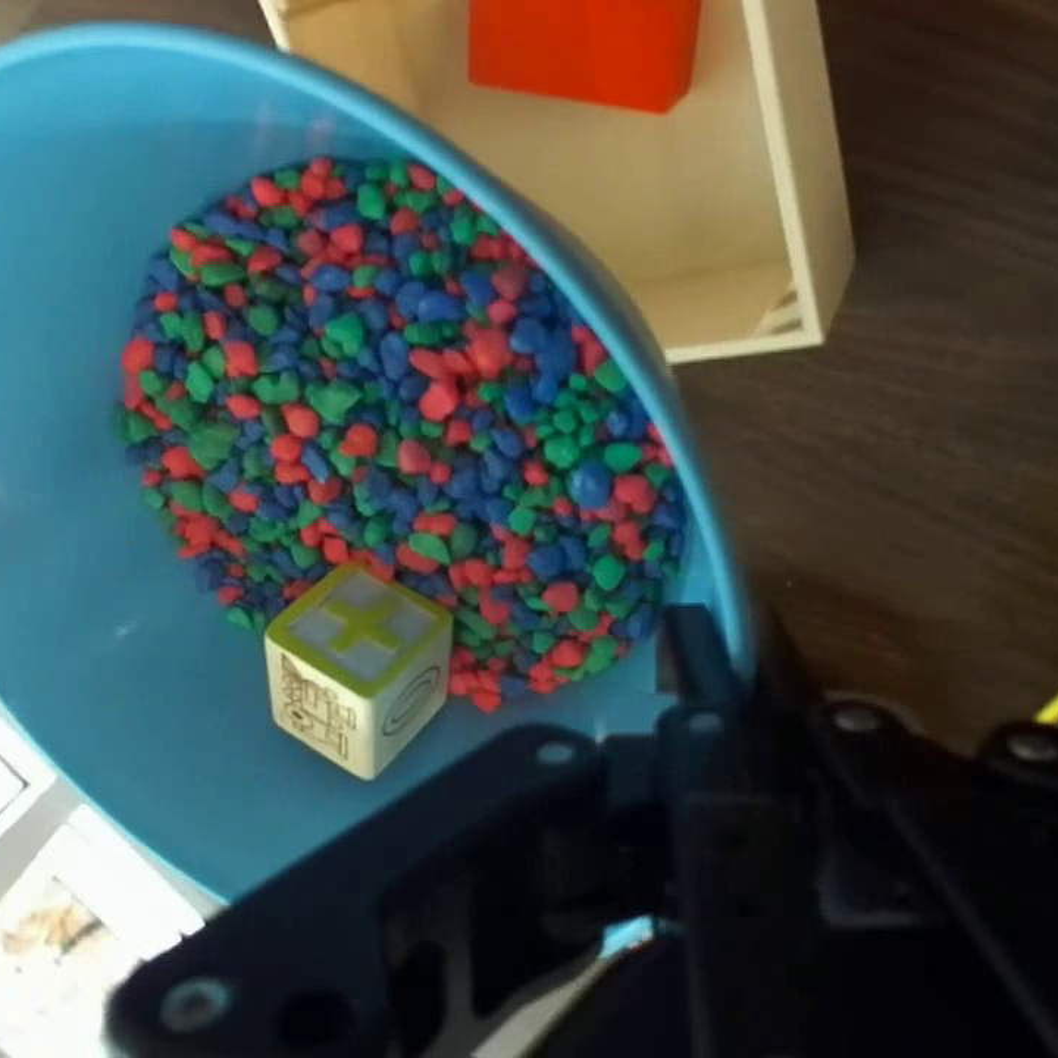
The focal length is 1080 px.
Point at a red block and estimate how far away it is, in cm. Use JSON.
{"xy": [584, 53], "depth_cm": 30.0}
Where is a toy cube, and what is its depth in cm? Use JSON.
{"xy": [359, 669], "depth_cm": 21.5}
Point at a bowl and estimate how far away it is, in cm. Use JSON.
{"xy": [12, 397], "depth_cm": 21.6}
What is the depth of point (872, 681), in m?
0.424
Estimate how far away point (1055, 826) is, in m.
0.113
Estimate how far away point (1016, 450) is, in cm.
34.8
